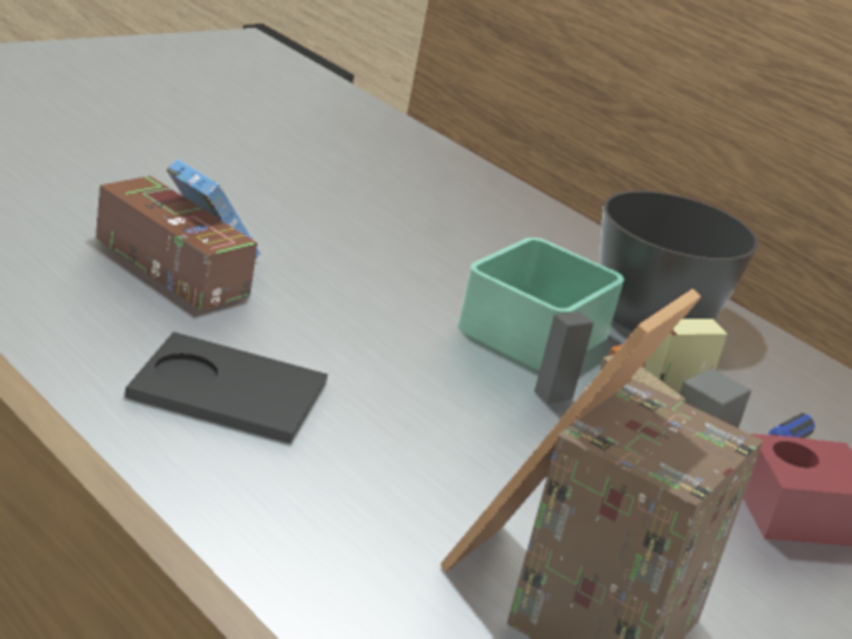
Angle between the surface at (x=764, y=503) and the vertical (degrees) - 0 degrees
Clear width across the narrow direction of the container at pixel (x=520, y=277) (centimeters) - 8.6 cm
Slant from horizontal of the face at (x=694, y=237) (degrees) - 79 degrees
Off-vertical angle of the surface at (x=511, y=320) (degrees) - 0 degrees
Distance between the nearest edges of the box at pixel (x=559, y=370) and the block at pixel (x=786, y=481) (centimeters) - 13.7 cm
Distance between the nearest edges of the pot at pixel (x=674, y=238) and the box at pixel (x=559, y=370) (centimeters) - 12.4 cm
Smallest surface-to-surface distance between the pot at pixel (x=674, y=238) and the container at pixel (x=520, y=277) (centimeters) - 1.1 cm
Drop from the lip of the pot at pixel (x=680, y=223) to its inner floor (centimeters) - 8.5 cm
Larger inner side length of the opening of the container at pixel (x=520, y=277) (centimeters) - 9.9 cm
